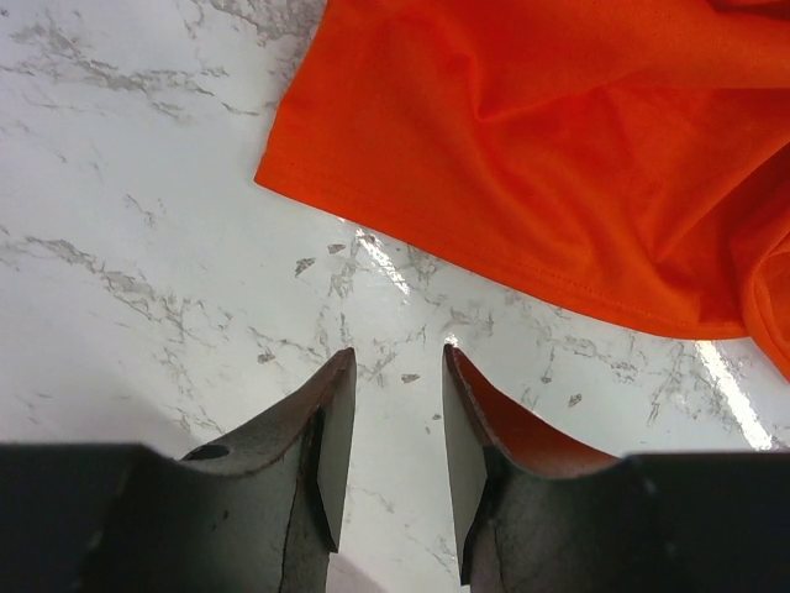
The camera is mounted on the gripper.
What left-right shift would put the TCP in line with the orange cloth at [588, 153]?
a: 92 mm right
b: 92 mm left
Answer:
a
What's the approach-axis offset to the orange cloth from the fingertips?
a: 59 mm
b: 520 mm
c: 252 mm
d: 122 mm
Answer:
d
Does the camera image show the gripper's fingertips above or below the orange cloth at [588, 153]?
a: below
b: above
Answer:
a
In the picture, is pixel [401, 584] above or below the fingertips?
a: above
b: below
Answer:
b
